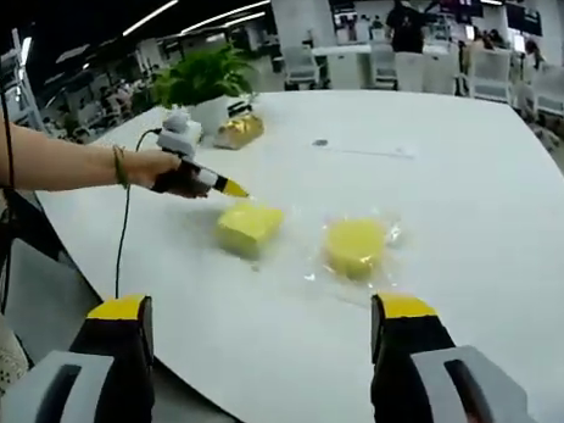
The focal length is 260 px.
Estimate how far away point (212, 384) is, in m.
0.221
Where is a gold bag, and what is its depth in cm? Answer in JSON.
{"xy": [239, 127], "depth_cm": 74.6}
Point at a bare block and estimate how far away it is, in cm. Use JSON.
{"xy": [249, 227], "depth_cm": 38.1}
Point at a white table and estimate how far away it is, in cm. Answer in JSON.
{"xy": [479, 215], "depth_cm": 31.8}
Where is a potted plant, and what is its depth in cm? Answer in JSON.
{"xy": [201, 78], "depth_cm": 77.7}
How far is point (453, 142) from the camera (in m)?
0.524
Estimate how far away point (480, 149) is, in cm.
46.7
